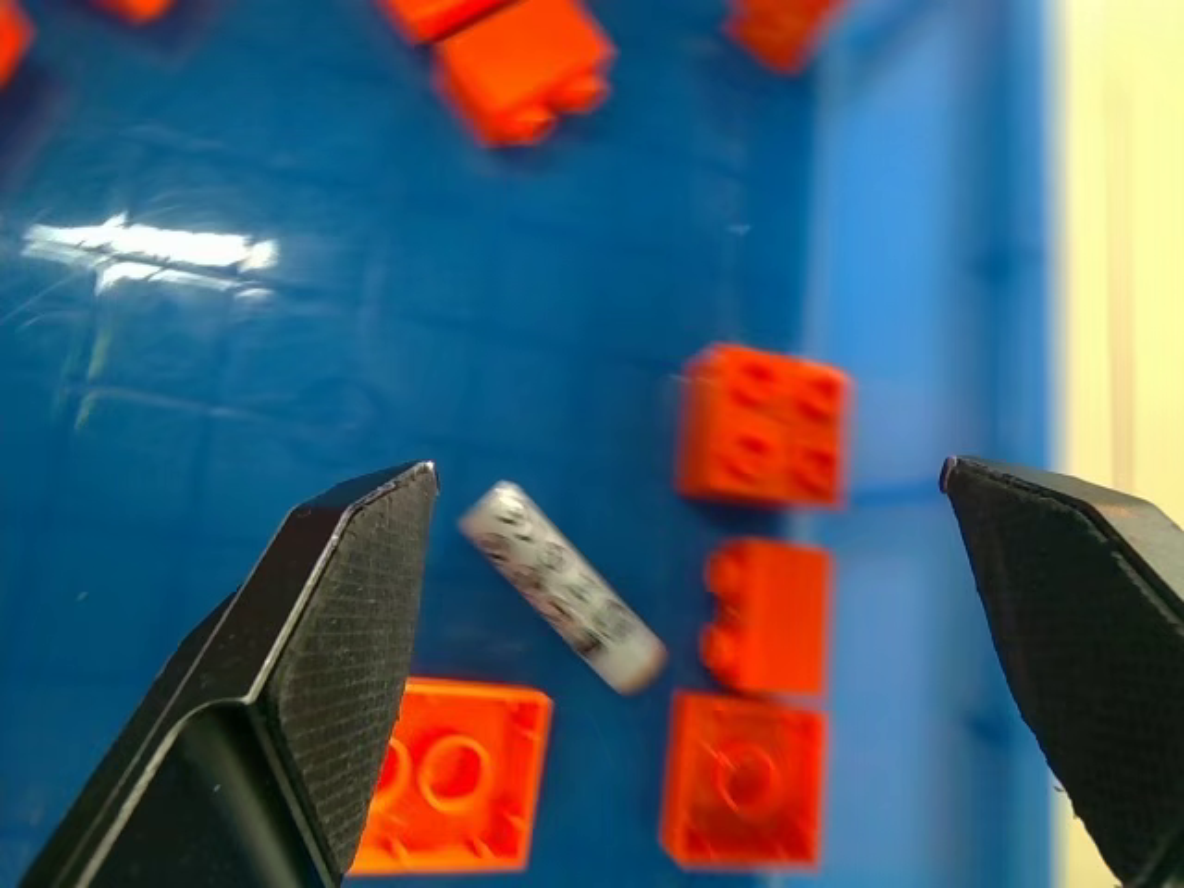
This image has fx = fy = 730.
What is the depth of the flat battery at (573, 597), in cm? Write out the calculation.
Actual size: about 4.8 cm
Endpoints: (481, 499), (650, 680)
Apparent size = sqrt((650 - 481)^2 + (680 - 499)^2) = 248 px
Depth = focal length * actual size / apparent size = 730 * 4.8 / 248 = 14.1 cm
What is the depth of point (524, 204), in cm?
16.7
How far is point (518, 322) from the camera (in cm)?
16.1
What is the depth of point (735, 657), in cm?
14.3
